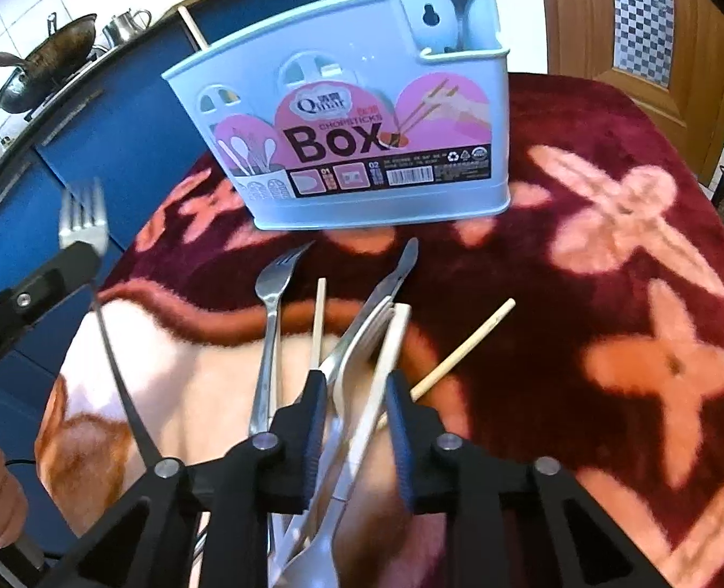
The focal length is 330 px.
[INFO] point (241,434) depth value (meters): 0.143
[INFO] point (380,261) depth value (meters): 0.187
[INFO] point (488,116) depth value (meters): 0.142
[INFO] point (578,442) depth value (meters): 0.102
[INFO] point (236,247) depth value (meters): 0.234
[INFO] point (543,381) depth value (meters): 0.122
